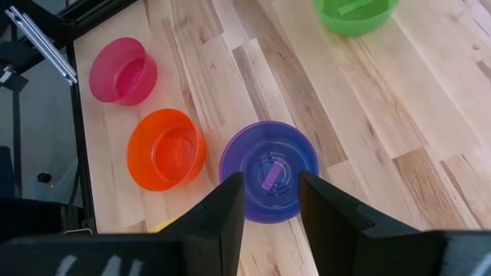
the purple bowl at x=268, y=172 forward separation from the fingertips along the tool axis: 0.200 m
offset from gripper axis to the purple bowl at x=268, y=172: right: 0.013 m, down: 0.103 m
